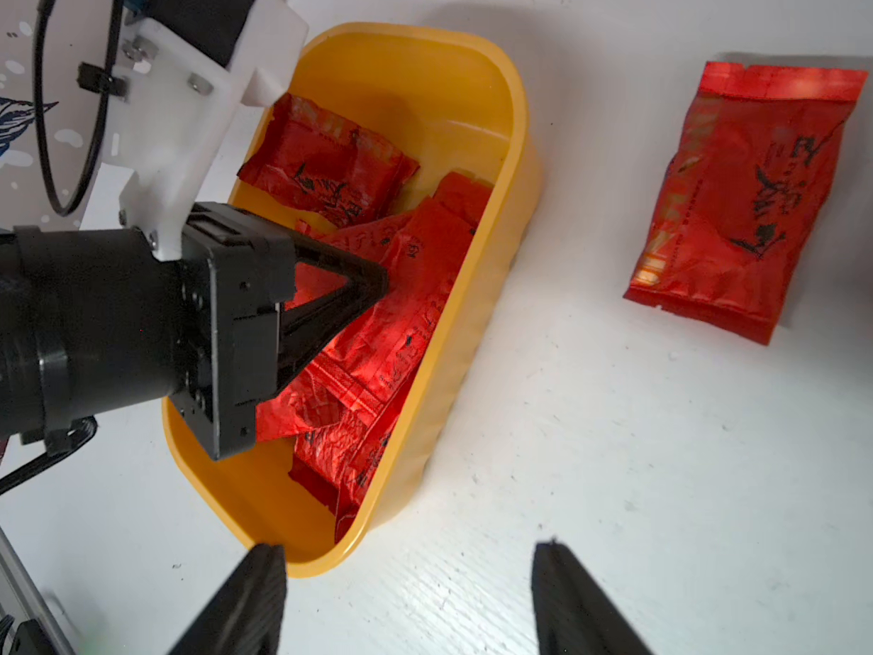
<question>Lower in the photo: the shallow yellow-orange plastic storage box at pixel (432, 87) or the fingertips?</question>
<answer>The fingertips.</answer>
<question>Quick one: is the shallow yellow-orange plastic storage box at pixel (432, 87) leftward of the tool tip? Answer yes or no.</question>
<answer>No.</answer>
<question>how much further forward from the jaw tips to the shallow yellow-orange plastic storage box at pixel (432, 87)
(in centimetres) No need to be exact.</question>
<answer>22 cm.</answer>
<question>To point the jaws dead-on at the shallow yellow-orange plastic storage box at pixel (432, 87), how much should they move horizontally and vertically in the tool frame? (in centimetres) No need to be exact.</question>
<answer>Right: 1 cm; up: 7 cm.</answer>
